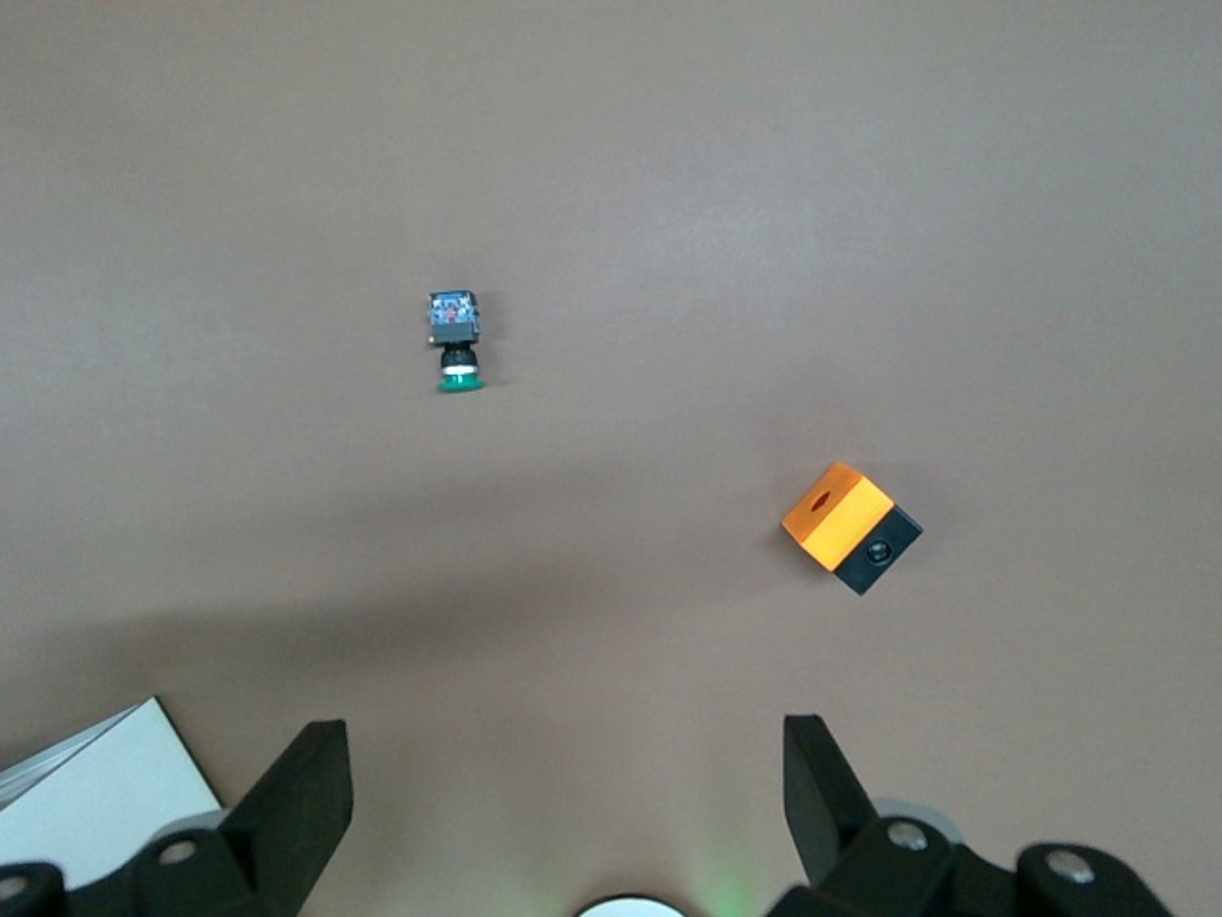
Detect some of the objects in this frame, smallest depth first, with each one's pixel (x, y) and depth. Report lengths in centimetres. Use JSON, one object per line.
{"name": "white paper stack", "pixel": [83, 805], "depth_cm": 56.0}
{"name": "orange and black block", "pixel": [848, 524], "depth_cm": 56.5}
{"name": "small blue electronic component", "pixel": [453, 316], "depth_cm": 58.8}

